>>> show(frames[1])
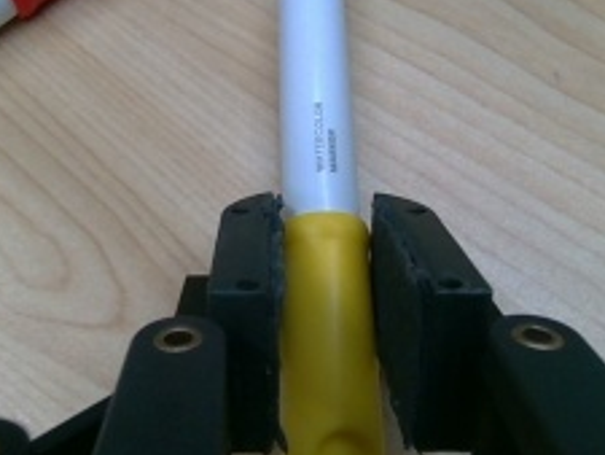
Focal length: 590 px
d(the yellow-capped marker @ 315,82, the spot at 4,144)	7.0 centimetres
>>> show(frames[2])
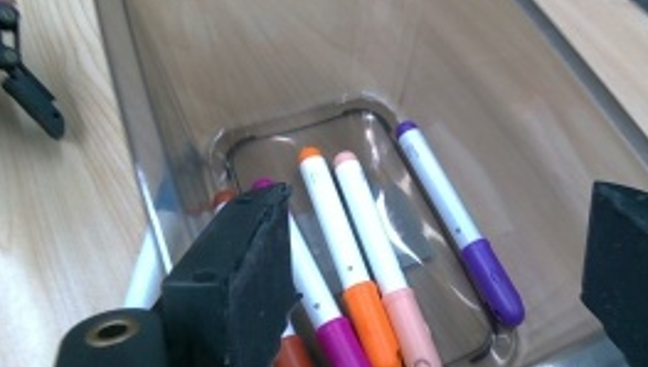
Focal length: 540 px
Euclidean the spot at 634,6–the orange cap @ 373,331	35.6 centimetres
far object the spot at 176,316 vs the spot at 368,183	the spot at 368,183
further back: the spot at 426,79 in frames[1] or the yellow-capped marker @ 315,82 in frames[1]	the spot at 426,79 in frames[1]
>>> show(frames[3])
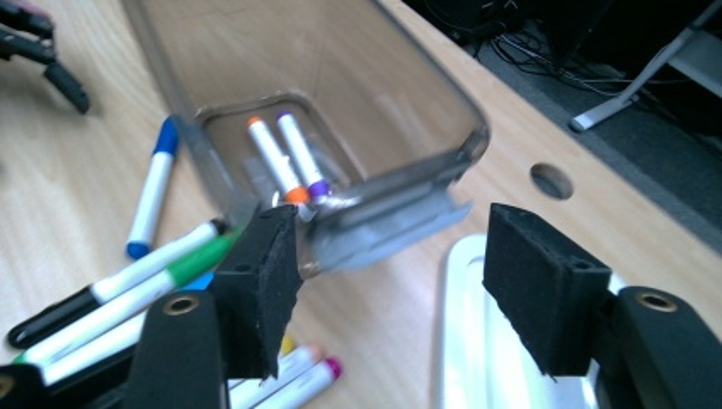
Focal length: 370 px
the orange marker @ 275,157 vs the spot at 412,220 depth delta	11.5 centimetres
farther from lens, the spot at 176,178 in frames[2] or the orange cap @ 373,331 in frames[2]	the orange cap @ 373,331 in frames[2]
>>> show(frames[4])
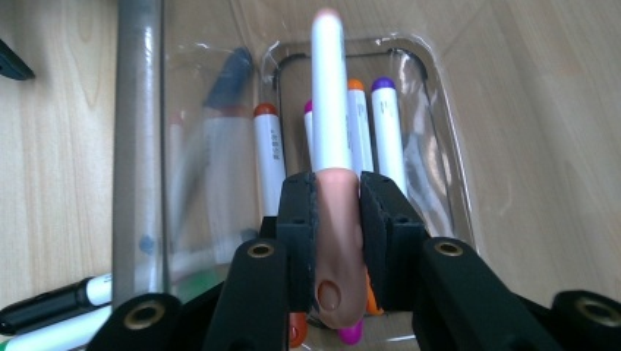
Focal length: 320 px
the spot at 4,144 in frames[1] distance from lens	12.2 centimetres
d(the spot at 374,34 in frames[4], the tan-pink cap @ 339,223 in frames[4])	17.6 centimetres
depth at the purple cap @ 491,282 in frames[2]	26.5 centimetres
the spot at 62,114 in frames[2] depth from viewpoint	34.2 centimetres
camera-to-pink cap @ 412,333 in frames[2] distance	24.9 centimetres
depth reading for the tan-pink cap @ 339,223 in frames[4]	9.0 centimetres
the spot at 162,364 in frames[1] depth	6.2 centimetres
